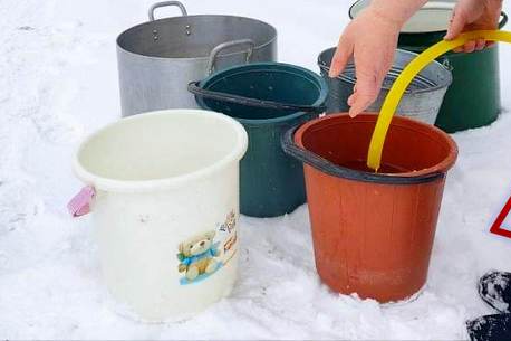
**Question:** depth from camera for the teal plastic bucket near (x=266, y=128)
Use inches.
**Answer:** 59 in

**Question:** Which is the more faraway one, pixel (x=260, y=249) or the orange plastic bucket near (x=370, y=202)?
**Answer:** Pixel (x=260, y=249)

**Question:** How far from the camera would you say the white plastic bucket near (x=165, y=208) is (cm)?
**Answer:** 124 cm

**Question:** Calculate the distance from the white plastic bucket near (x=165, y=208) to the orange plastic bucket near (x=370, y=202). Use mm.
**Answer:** 325 mm

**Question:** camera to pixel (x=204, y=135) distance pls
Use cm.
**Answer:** 147 cm

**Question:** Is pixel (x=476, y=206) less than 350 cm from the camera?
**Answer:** Yes

